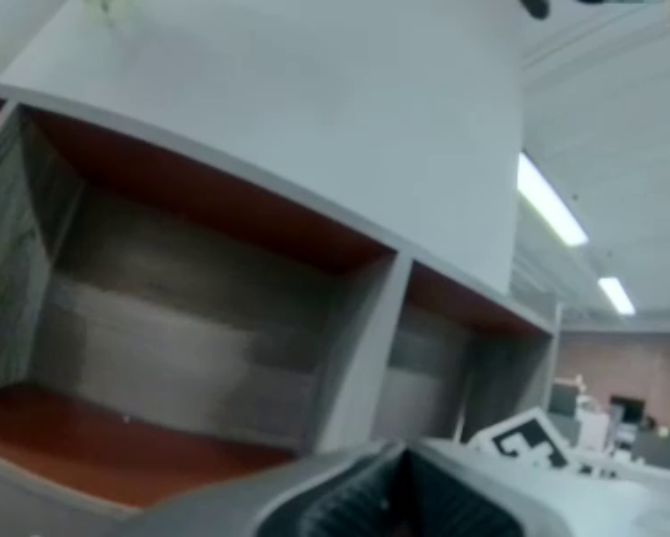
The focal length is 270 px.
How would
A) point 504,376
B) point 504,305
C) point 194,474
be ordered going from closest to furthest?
point 194,474
point 504,305
point 504,376

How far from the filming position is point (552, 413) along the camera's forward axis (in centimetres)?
150.4

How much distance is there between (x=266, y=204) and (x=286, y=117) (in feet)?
0.666

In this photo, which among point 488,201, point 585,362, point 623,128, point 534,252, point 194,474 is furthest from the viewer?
point 585,362

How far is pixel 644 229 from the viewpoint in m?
1.470

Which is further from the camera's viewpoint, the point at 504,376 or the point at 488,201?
the point at 488,201

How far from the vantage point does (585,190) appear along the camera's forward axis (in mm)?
1580

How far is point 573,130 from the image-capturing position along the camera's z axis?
1253 mm

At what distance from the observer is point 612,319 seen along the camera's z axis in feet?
9.794

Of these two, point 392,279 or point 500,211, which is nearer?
point 392,279

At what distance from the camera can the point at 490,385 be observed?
31.6cm

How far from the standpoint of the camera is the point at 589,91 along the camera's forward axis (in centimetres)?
98.9

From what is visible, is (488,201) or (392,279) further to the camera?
(488,201)

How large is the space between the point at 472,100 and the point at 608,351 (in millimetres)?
5292

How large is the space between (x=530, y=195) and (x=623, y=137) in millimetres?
789

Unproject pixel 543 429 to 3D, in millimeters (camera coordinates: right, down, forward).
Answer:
(161, 127, 145)

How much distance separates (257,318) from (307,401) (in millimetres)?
104

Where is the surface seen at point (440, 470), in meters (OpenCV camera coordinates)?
(0.032, 0.067, 0.068)

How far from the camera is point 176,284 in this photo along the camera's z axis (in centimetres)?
25.8

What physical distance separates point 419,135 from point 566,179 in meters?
2.122

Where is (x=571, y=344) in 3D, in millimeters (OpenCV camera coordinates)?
(4389, 1336, 3613)

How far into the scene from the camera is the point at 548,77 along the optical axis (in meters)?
1.083

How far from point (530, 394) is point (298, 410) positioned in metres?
0.288
